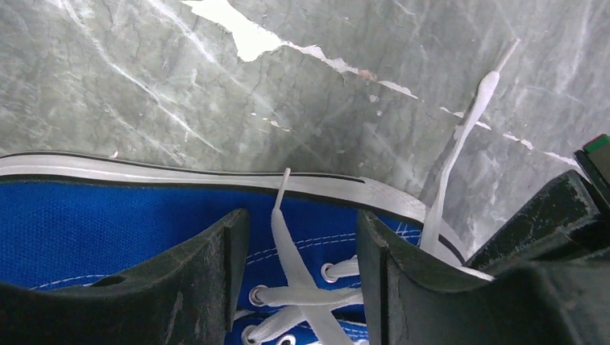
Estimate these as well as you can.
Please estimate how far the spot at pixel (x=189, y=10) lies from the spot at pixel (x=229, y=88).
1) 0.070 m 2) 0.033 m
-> 2
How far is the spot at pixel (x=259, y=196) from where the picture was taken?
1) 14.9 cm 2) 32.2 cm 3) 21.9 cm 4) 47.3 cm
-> 1
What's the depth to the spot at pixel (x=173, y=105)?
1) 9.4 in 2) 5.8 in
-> 2
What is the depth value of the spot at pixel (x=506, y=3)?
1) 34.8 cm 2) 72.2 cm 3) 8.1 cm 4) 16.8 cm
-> 4
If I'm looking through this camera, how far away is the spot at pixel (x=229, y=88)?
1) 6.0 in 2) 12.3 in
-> 1
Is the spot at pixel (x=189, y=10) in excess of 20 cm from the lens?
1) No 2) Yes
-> 1
